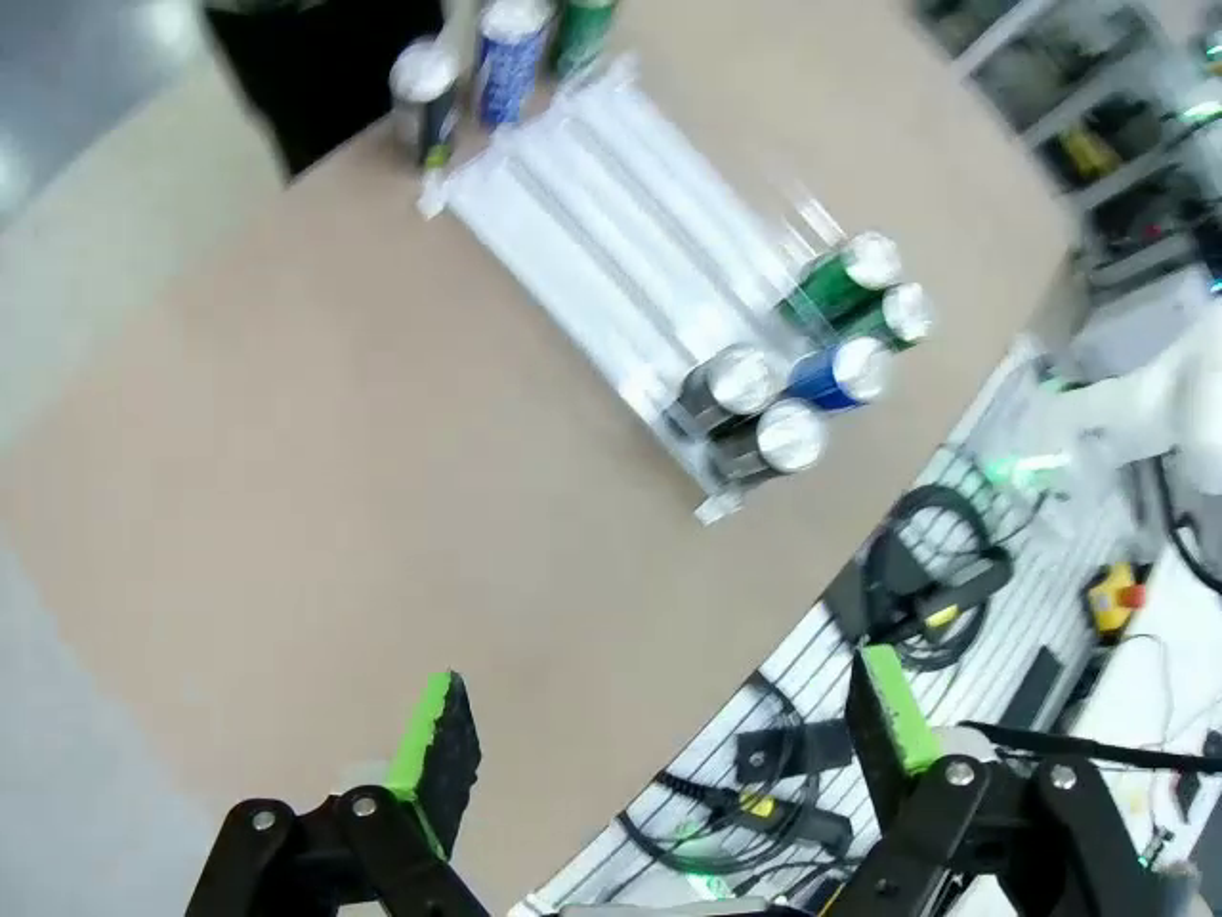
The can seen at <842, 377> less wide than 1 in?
no
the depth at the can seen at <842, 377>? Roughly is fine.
19 in
